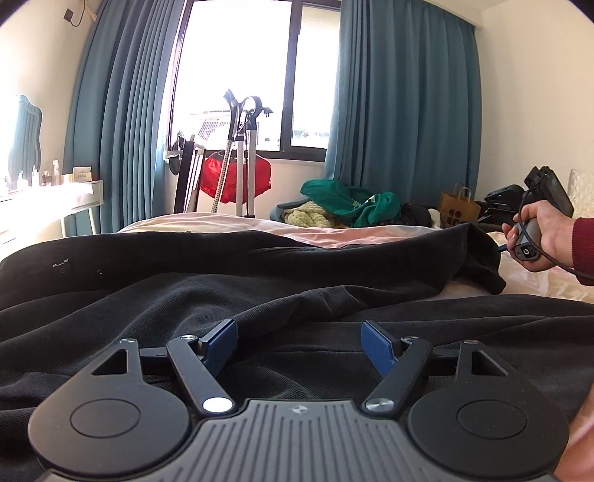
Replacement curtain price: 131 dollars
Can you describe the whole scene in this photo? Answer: A bedroom is seen from a gripper with blue-tipped jaws, with a large black garment or cloth spread over a bed. Behind it are a bright window, more belongings and a white table with a mirror. On the right, a hand in a dark red sleeve holds a dark device with a cable.
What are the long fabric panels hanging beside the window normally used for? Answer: Blocking light and giving privacy
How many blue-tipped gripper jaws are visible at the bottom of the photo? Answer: Two
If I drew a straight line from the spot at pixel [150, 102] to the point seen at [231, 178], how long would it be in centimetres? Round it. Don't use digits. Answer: ninety-one centimetres
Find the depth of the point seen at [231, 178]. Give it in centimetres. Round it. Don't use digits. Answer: one hundred thirty-one centimetres
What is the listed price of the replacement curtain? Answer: 131 dollars
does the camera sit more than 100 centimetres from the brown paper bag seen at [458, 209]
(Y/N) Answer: Y
